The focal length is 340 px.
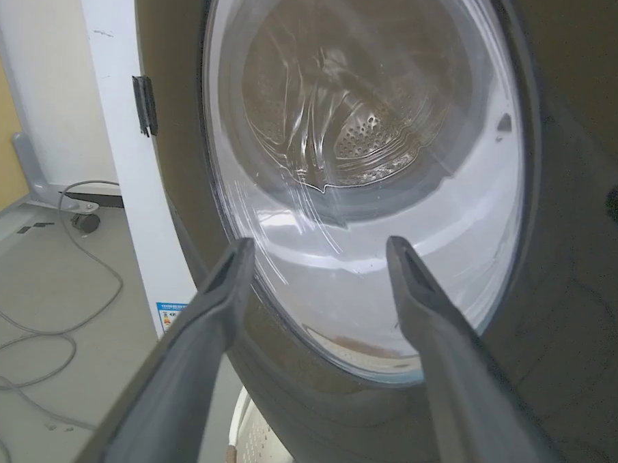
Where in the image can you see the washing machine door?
(609,297)

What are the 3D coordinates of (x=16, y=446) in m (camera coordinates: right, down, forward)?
(-0.443, 0.325, 0.496)

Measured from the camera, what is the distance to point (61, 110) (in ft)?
2.913

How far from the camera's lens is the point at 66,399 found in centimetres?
56.2

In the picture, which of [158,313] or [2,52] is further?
[2,52]

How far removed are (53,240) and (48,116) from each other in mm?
334

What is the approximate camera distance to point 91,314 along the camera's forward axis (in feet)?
2.342

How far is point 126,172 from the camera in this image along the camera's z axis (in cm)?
43.5

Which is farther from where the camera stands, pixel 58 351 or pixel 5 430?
pixel 58 351

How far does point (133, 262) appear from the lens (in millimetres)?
858

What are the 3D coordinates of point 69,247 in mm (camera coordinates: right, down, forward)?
(-638, 42, 899)

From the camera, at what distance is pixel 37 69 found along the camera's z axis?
83.0 cm

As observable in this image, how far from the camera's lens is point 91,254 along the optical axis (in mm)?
875

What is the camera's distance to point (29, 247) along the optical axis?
2.907 ft

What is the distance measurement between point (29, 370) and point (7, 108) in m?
0.662

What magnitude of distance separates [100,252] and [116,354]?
1.154 feet

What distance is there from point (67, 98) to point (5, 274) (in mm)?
466
